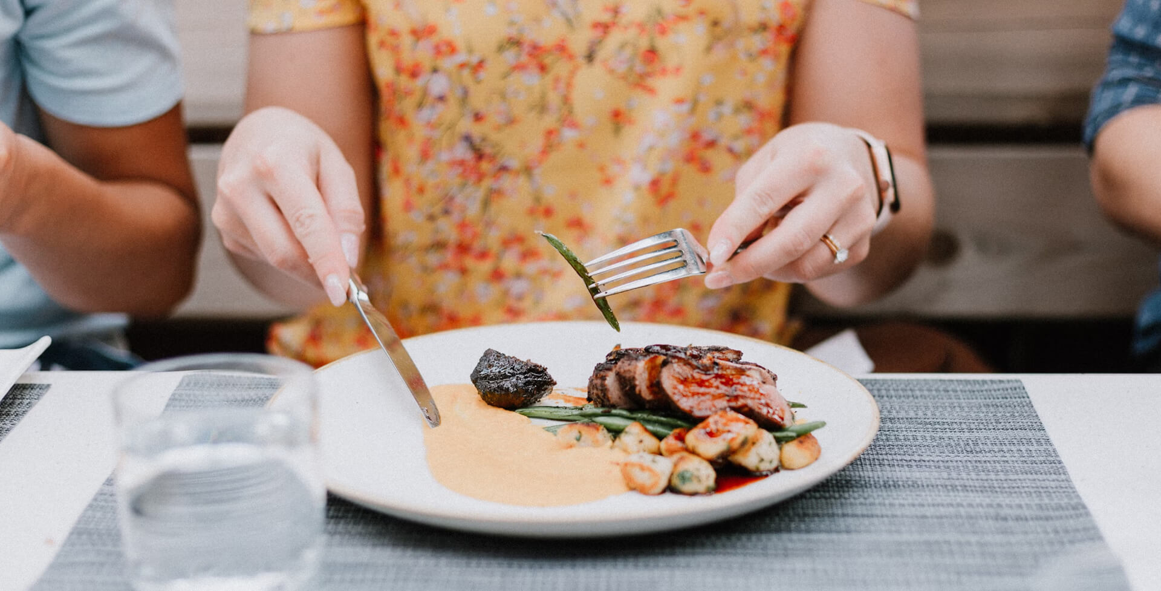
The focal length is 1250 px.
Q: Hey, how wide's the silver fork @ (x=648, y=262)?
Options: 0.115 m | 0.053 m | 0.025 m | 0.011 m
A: 0.025 m
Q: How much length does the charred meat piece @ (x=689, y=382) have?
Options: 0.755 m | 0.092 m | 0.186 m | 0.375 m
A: 0.092 m
